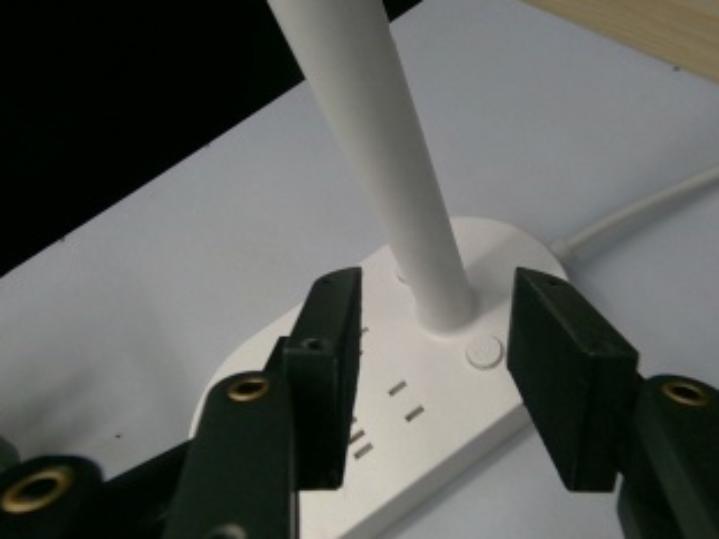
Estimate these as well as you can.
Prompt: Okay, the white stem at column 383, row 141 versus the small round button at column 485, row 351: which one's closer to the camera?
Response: The white stem, by the look of it.

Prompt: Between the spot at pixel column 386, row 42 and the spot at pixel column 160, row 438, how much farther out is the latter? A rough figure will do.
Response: I'd say 0.15 meters.

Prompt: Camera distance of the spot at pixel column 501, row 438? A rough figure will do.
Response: Somewhere near 0.20 meters.

